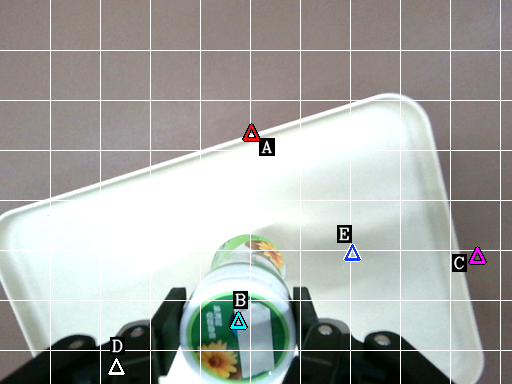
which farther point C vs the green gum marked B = point C
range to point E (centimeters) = 26.8
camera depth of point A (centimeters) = 26.1
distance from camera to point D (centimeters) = 8.4
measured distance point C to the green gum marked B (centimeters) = 23.8
